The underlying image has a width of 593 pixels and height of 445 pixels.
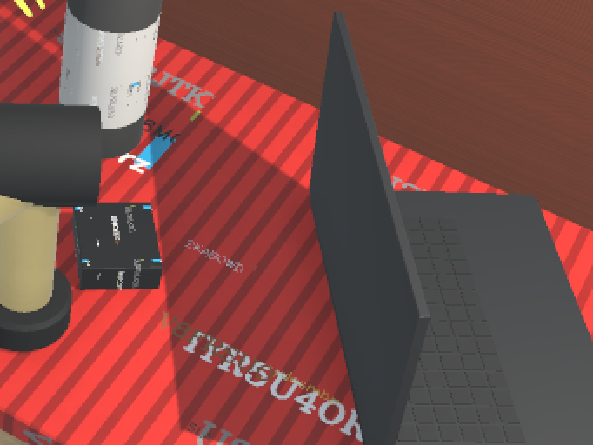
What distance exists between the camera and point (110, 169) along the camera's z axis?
4.078ft

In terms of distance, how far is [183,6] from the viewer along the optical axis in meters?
1.650

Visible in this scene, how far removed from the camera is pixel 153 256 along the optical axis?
1.133 meters

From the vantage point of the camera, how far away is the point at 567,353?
117.4cm

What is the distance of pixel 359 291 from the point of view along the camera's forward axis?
41.79 inches

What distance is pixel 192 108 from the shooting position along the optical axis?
1332mm

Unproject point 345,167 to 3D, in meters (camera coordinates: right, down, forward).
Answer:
(0.041, -0.047, 1.096)

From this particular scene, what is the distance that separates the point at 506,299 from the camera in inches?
47.53

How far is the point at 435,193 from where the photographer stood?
1.293 metres

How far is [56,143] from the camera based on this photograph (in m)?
0.782

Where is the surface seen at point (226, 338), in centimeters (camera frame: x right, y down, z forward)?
(-6.1, 10.3, 112.1)

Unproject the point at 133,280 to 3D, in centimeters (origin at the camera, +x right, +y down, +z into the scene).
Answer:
(-14.6, 5.2, 113.0)
